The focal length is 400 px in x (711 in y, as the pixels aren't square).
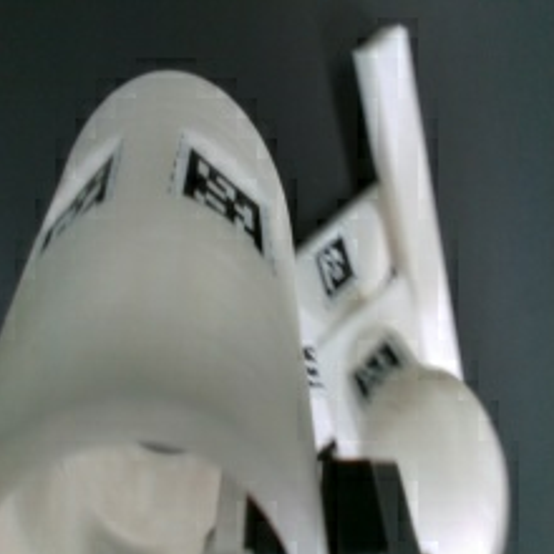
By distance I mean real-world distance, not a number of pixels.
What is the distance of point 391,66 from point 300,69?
0.056 meters

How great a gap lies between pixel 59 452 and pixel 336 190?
22.5 centimetres

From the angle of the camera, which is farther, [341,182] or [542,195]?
[542,195]

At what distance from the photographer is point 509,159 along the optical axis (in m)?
0.284

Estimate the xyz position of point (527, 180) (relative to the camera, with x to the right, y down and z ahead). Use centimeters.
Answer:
(18.2, -4.0, 28.9)

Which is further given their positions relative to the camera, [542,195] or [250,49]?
[542,195]

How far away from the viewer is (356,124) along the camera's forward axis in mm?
263

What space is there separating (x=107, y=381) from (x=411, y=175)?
0.699ft

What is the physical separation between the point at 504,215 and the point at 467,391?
0.531ft

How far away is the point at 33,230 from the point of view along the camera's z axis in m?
0.245

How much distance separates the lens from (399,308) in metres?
0.220

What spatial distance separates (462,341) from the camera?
30.2 cm

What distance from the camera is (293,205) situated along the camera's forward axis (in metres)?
0.266

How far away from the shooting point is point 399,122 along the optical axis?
0.769 feet

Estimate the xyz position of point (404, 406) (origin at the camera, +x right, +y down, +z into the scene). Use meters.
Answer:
(0.054, 0.031, 0.169)

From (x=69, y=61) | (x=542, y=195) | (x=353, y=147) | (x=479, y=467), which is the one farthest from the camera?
(x=542, y=195)

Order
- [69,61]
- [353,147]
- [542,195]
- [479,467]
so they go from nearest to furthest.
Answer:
[479,467] → [69,61] → [353,147] → [542,195]

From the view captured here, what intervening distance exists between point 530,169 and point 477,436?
183 millimetres

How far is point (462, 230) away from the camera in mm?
287

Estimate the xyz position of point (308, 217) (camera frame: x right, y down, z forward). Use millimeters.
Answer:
(21, -23, 268)

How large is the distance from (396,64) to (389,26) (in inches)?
1.31

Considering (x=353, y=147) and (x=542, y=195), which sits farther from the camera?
(x=542, y=195)

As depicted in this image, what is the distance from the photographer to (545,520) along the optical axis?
1.131 ft
